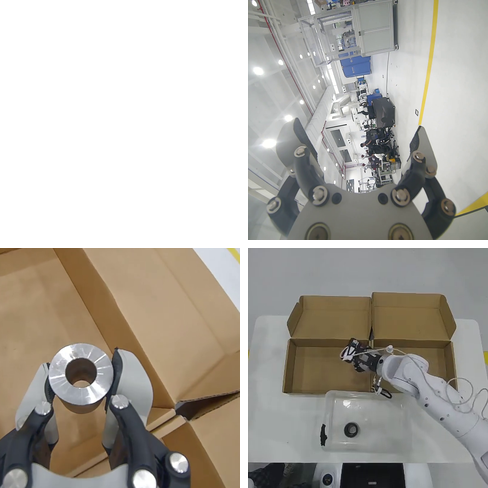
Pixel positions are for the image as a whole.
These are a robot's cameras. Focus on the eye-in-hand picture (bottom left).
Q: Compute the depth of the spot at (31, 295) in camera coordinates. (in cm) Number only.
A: 23.2
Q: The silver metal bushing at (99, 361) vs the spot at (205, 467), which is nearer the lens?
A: silver metal bushing at (99, 361)
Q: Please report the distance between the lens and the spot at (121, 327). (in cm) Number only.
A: 20.4
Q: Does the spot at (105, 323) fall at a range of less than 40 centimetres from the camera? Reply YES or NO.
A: YES.
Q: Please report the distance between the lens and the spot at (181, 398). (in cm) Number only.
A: 19.0
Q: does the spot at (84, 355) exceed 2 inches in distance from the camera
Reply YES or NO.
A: YES.
